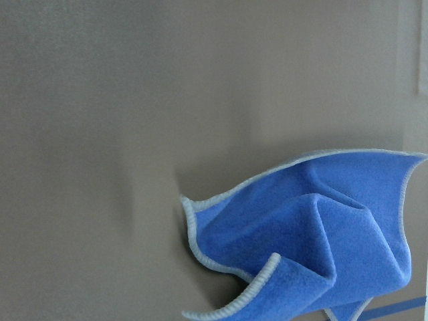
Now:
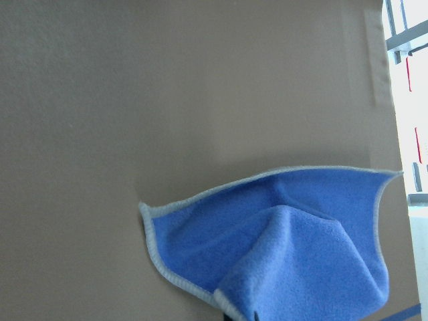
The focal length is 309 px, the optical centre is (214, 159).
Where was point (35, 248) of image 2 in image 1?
[57, 176]
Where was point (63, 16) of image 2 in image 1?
out of view
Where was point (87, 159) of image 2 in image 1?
[119, 92]
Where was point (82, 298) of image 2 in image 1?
[99, 235]
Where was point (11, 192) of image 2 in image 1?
[38, 114]
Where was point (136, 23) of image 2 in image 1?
out of view
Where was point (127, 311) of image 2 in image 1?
[143, 255]
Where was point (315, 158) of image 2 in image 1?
[351, 130]
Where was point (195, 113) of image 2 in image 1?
[236, 61]
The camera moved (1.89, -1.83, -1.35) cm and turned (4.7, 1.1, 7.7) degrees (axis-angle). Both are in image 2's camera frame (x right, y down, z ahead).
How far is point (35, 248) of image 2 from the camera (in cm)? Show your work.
Match in image 1: (57, 176)
Lens distortion: small
With the camera's turn undone = (57, 176) rotated by (-4.7, -1.1, -7.7) degrees = (53, 224)
Shift in y = 224 − 248 = -24 px
Pixels from centre = 224 − 159 = 65 px
Depth = (focal length × move down − pixels from centre × move ahead) / shift = (309 × (-1.83) − 65 × (-1.35)) / (-24) = (-565.47 − (-87.75)) / (-24) = -477.72 / (-24) = 19.9 cm
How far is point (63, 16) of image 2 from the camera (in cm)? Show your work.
Match in image 1: out of view, so can't triangulate
Depth ≈ 21.7 cm
